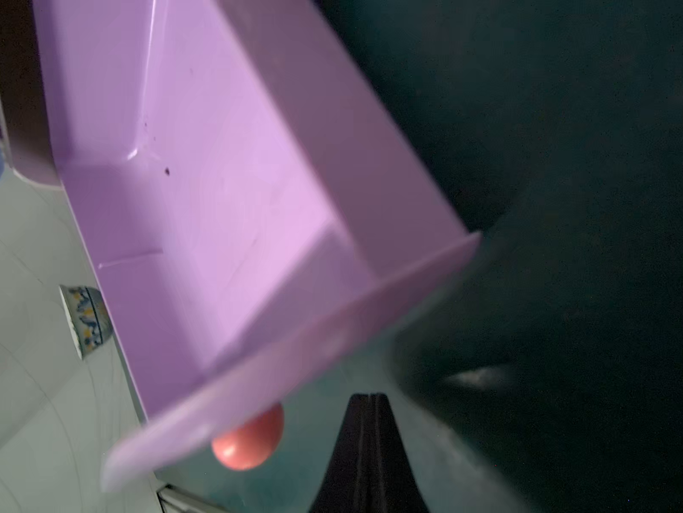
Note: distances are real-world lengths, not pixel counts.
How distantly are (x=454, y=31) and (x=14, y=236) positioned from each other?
76.7cm

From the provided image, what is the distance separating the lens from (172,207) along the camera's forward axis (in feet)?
0.62

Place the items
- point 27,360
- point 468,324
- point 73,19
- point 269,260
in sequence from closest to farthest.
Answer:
point 468,324 → point 269,260 → point 73,19 → point 27,360

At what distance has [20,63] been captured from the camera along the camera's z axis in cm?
14.2

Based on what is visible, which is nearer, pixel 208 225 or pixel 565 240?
pixel 565 240

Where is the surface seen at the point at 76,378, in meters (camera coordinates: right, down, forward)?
(-0.472, 0.203, 0.538)

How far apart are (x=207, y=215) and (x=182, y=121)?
0.156 ft

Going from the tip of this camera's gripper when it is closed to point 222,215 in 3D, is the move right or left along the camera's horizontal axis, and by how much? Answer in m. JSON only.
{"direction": "left", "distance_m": 0.067}

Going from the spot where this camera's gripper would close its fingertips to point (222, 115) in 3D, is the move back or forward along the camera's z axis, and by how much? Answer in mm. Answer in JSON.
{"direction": "forward", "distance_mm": 28}

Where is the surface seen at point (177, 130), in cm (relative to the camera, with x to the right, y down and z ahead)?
(-9.0, -6.5, 16.3)

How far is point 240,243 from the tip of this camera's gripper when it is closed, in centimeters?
8.8

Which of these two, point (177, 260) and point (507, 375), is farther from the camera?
point (177, 260)

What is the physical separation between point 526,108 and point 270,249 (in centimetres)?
9.3

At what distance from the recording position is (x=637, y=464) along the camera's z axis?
2.42 inches

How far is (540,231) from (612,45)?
1.40 inches

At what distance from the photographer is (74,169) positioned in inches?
7.47

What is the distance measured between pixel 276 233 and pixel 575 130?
0.306ft

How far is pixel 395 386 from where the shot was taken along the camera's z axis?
106mm

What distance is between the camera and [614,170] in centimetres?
5.5

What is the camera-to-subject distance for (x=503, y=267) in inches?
2.91

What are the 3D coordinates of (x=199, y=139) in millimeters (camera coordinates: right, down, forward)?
(-69, -53, 144)

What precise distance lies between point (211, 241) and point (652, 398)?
0.17m

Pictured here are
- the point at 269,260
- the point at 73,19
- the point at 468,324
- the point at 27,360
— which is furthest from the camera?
the point at 27,360

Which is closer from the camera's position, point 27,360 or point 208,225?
point 208,225

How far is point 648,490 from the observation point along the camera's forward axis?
0.06m

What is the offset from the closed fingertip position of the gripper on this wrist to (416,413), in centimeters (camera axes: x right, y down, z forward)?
(1.7, 0.2, 0.7)

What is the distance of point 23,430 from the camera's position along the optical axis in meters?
0.49
